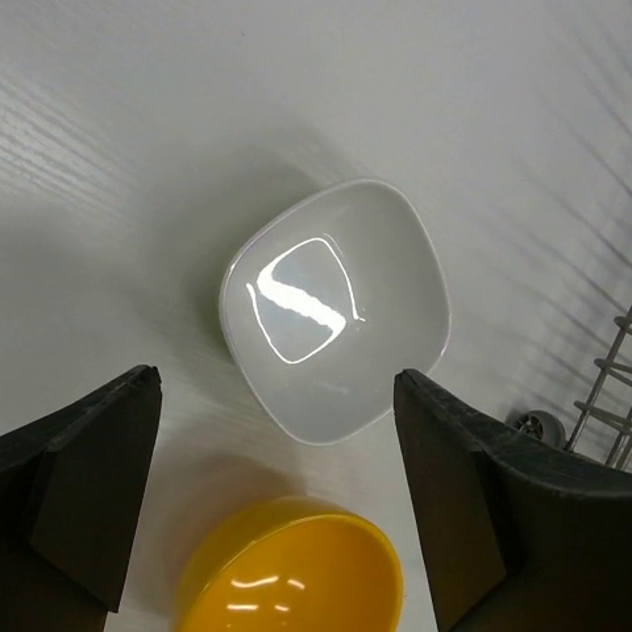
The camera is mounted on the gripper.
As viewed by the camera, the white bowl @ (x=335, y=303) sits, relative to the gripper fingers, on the right.
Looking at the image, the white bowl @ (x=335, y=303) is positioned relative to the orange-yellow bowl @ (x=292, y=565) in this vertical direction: up.
